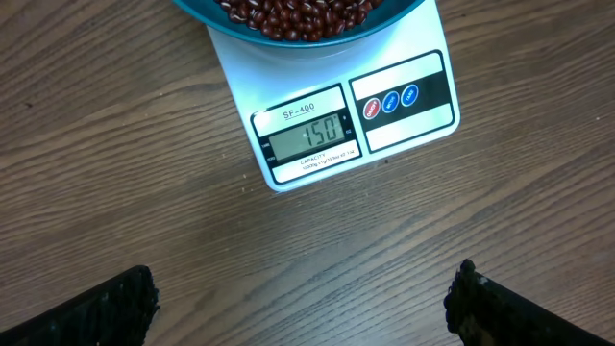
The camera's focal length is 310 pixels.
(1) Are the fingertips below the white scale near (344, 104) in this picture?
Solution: Yes.
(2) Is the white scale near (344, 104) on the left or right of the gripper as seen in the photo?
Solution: Pretty sure it's right.
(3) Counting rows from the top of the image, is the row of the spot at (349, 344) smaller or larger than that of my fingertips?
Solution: The row number is larger for the spot at (349, 344).
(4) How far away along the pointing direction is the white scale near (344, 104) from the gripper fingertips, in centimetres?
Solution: 15.1 centimetres or so.
